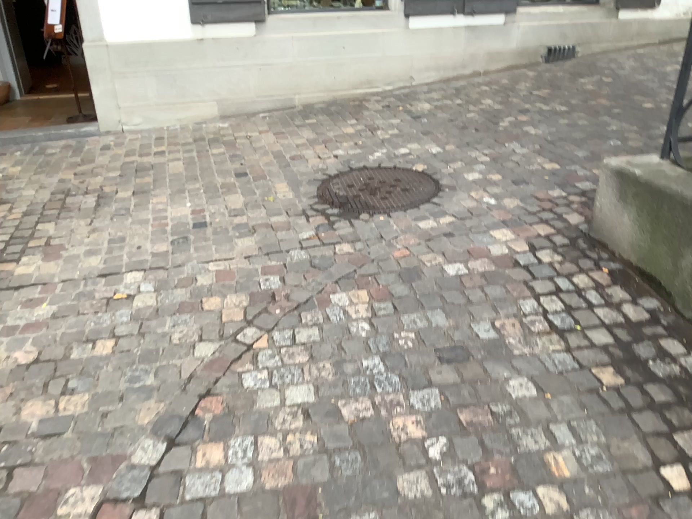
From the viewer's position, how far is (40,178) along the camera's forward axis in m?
3.91

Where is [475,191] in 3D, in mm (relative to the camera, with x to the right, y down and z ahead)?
(783, -392, 3309)

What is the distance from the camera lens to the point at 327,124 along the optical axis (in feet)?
15.4

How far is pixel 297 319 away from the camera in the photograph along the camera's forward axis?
231 centimetres

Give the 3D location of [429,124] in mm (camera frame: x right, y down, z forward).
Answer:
(706, -1068, 4512)

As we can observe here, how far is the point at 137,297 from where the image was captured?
8.14 ft

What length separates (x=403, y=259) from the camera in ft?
8.80

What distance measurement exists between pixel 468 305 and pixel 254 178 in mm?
1842

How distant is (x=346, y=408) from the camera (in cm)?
188

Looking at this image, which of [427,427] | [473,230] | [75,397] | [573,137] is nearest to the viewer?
[427,427]

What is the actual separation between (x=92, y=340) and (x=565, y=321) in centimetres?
185

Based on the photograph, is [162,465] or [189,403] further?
[189,403]

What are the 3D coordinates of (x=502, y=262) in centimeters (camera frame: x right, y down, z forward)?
(75, 1, 263)

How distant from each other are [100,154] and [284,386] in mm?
3104

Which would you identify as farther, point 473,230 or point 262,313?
point 473,230

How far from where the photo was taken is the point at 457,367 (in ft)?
6.67

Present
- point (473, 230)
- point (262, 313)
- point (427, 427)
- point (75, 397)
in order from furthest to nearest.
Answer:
point (473, 230), point (262, 313), point (75, 397), point (427, 427)

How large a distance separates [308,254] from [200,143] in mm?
2101

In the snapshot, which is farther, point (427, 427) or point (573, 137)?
point (573, 137)

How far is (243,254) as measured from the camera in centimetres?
277

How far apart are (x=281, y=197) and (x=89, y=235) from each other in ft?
3.50

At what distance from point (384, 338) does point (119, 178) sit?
7.98ft

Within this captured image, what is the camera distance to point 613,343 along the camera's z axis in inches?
84.4
